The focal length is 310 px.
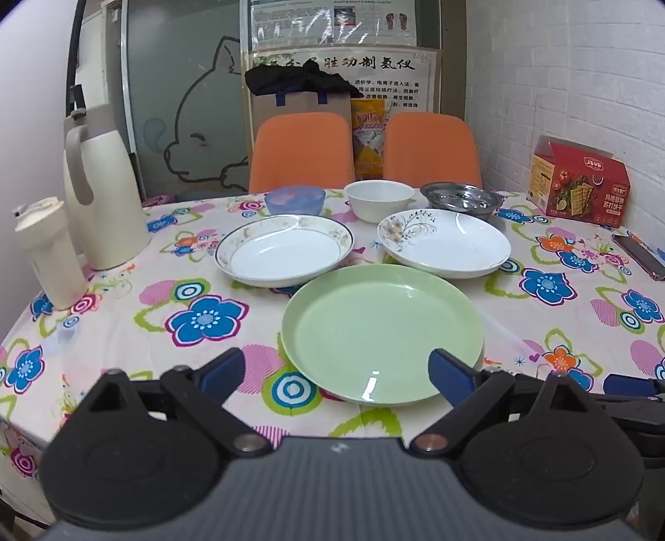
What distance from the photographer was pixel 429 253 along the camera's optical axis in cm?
41.0

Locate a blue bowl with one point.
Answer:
(295, 199)

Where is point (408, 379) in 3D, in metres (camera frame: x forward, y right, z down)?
(0.240, 0.053, 0.084)

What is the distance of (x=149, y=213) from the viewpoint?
0.60 m

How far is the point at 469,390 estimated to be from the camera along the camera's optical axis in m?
0.10

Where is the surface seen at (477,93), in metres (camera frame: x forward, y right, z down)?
(1.183, 0.634, -0.867)

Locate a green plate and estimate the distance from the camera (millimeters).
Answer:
(382, 333), 288 millimeters

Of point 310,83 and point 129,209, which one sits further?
point 310,83

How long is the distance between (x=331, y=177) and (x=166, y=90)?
1157 mm

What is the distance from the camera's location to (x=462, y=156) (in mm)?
1034

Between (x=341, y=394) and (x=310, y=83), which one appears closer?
(x=341, y=394)

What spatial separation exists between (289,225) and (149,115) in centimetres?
154.8

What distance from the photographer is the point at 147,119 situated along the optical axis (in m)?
1.31

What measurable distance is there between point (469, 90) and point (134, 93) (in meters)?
1.81

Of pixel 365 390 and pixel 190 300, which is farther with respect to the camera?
pixel 190 300

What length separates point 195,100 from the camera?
4.281 feet

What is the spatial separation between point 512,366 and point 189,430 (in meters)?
0.27

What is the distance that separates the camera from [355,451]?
57 mm

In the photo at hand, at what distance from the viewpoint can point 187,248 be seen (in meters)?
0.45
